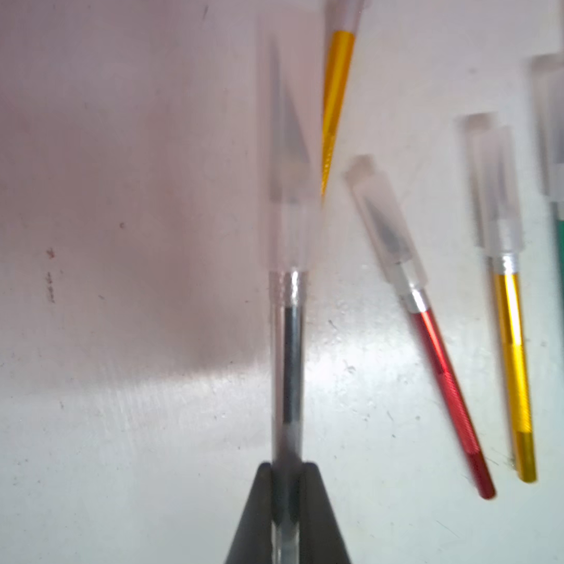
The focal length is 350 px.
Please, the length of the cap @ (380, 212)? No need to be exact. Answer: 49 mm
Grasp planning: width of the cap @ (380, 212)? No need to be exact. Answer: 13 mm
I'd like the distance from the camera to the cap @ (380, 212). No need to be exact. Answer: 124 mm
